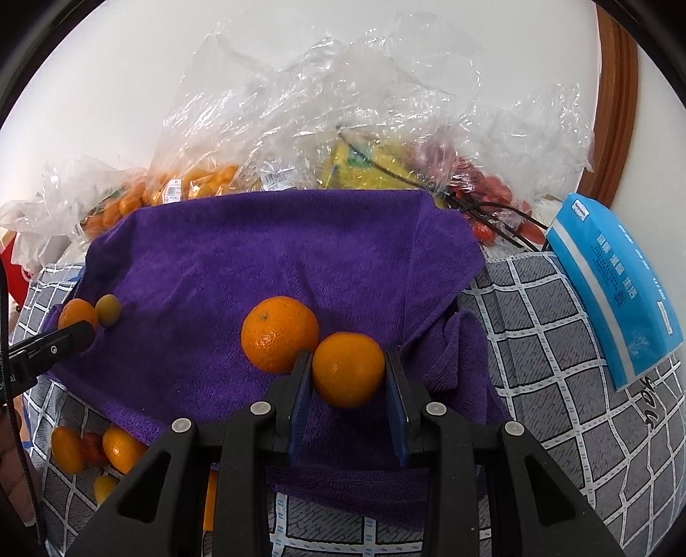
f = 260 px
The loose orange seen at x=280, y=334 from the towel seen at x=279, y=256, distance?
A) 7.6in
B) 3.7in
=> B)
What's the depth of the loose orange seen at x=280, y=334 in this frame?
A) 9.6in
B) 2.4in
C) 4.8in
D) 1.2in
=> C)
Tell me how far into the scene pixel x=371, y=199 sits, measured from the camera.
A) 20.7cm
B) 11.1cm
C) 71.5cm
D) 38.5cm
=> A)
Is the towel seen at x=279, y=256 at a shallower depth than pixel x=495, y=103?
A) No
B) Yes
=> B)
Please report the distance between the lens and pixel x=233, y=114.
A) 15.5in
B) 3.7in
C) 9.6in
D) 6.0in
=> C)
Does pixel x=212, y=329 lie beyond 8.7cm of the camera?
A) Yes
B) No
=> A)
